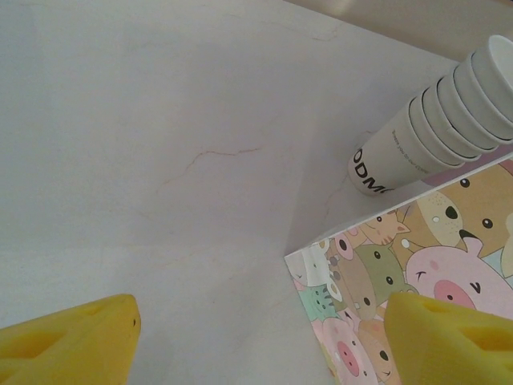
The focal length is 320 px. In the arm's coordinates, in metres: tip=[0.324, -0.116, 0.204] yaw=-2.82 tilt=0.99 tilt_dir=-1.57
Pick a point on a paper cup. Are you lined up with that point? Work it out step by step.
Paper cup: at (394, 160)
Going straight down, the gripper lands at: (159, 336)
Gap right in the image ≈ 0.210 m
Gap up in the image ≈ 0.171 m
Image right, in the arm's axes = (cos(yaw), sin(yaw)) = (cos(-2.82), sin(-2.82)) = (-0.949, -0.316)
Image up, in the arm's axes = (-sin(yaw), cos(yaw)) = (0.316, -0.949)
Move = gap right × image right + gap up × image up = 0.210 × (-0.949, -0.316) + 0.171 × (0.316, -0.949) = (-0.145, -0.229) m
Goal = tip + move = (0.324, -0.116) + (-0.145, -0.229) = (0.179, -0.345) m
Length of the move = √((-0.145)² + (-0.229)²) = 0.271 m
Lined up (within 0.02 m)? 0.271 ≥ 0.02, so no
